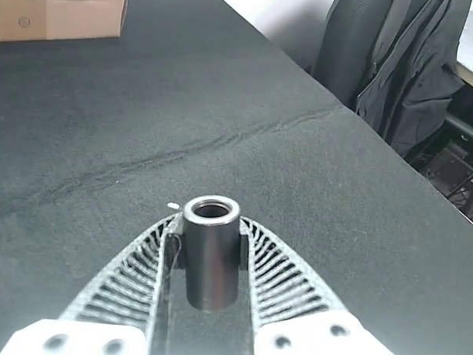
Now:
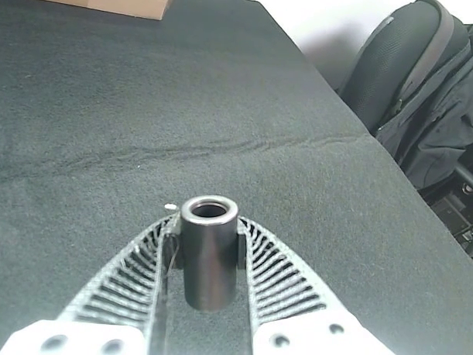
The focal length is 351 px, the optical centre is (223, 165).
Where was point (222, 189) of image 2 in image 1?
[200, 187]
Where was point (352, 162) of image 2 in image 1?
[327, 136]
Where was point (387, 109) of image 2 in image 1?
[362, 75]
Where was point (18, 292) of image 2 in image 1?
[23, 314]
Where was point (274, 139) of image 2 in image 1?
[246, 130]
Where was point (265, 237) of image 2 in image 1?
on the gripper
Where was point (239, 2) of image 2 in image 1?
[196, 0]
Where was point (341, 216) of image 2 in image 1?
[320, 190]
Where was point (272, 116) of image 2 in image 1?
[243, 107]
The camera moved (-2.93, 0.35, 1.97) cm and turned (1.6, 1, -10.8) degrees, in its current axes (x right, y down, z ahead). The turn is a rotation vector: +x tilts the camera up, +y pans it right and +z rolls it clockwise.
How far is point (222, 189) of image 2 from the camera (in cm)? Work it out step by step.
Match in image 1: (200, 187)
Lens distortion: small
Corrected for the turn = (200, 187) rotated by (-1.6, -1, 10.8) degrees = (189, 192)
Parallax in x = 189 − 222 = -33 px
Pixels from centre = 189 − 223 = -34 px
Depth = (focal length × move right − pixels from centre × move ahead) ÷ parallax = (351 × (-2.93) − (-34) × 1.97) ÷ (-33) = (-1028.43 − (-66.98)) ÷ (-33) = -961.45 ÷ (-33) = 29.1 cm
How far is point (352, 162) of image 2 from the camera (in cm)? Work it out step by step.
Match in image 1: (327, 136)
Lens distortion: small
Corrected for the turn = (327, 136) rotated by (-1.6, -1, 10.8) degrees = (323, 165)
Parallax in x = 323 − 352 = -29 px
Pixels from centre = 323 − 223 = 100 px
Depth = (focal length × move right − pixels from centre × move ahead) ÷ parallax = (351 × (-2.93) − 100 × 1.97) ÷ (-29) = (-1028.43 − 197) ÷ (-29) = -1225.43 ÷ (-29) = 42.3 cm
